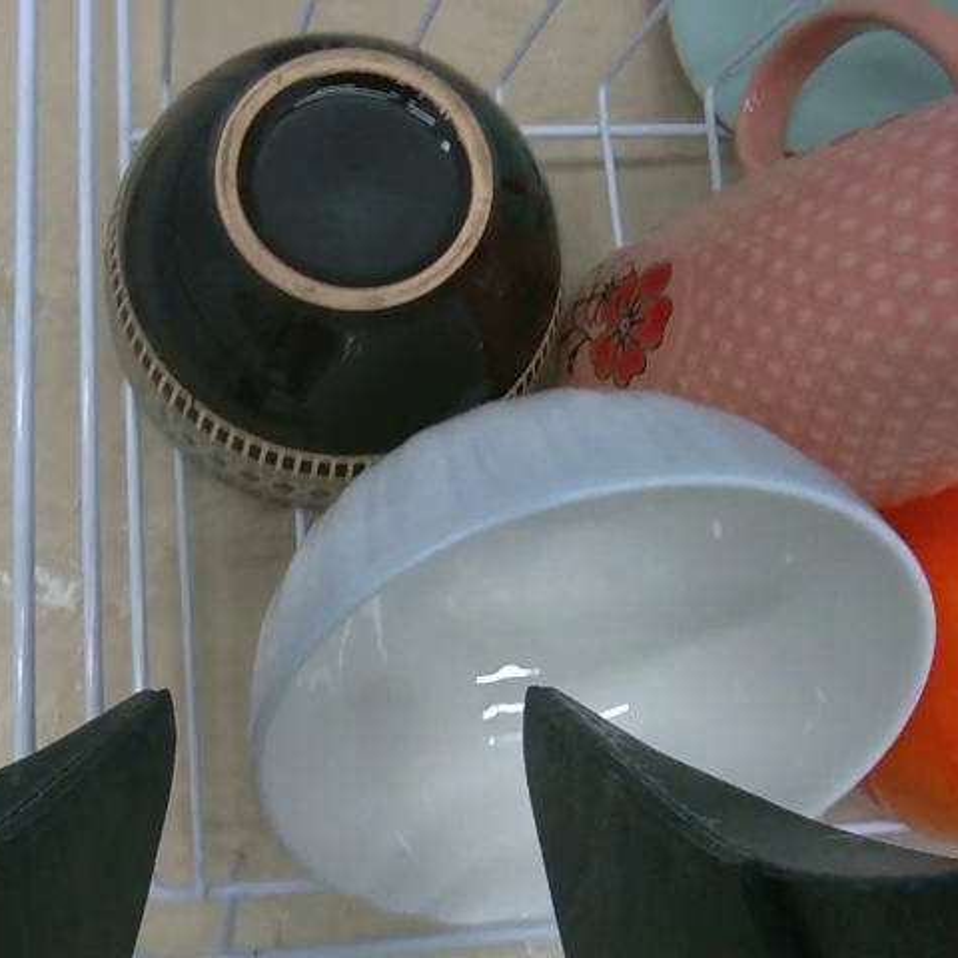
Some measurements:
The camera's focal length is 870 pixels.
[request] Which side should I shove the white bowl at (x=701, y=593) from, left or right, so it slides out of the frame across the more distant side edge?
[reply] Right.
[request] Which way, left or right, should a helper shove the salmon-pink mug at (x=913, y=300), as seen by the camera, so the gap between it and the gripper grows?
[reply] Right.
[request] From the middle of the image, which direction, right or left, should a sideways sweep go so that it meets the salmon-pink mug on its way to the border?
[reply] Right.
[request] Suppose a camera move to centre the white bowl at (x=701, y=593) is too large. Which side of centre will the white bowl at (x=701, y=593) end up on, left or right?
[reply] Left.
